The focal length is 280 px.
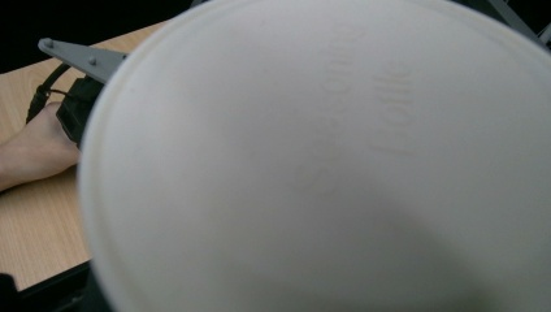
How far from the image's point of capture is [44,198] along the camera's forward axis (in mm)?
313

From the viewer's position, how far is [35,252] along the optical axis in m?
0.279

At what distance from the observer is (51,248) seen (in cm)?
28.1

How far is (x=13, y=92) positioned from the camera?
0.416 meters

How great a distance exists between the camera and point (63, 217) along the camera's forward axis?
0.300 metres
